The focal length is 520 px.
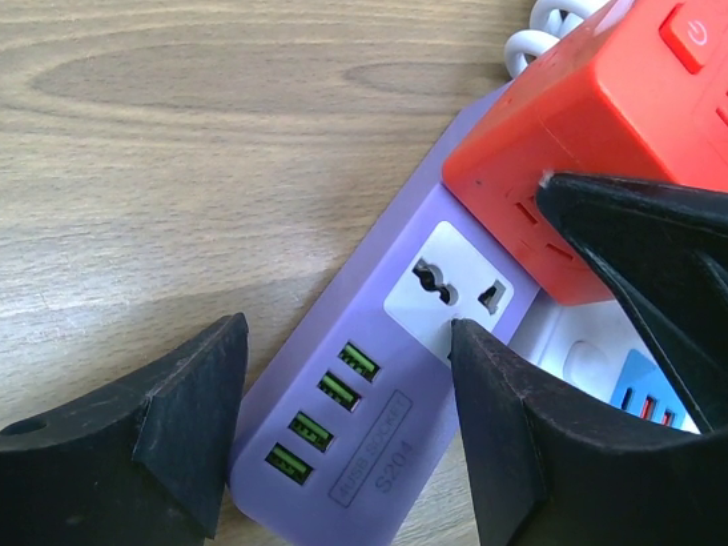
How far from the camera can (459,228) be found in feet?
0.495

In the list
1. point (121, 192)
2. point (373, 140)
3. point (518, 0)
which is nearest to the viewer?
point (121, 192)

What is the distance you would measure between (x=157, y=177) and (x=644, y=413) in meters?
0.175

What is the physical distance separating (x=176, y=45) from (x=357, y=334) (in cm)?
10.6

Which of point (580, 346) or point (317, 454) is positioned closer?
point (317, 454)

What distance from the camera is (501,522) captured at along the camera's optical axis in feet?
0.316

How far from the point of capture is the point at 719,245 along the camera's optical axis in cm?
9.7

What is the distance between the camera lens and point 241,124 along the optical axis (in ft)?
0.542

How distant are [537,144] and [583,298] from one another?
0.053 m

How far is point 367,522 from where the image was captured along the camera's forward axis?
13.3cm

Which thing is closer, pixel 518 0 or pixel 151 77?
pixel 151 77

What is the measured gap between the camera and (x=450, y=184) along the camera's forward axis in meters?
0.147

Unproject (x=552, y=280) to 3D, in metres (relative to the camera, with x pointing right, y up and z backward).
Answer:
(0.055, -0.002, -0.151)

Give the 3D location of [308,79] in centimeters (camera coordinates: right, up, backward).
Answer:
(-1.9, 6.5, -17.5)

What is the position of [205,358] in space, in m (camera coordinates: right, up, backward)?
(-0.034, -0.018, -0.112)

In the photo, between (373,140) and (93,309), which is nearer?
(93,309)

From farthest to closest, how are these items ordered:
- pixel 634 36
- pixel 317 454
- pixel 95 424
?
pixel 317 454 → pixel 634 36 → pixel 95 424

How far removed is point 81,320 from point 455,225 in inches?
4.24

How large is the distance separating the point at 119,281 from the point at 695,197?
0.143 meters

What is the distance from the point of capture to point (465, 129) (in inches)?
6.58

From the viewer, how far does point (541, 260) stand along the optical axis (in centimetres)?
14.8

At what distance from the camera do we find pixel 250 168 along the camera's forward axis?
6.49 inches

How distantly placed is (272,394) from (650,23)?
0.401 ft
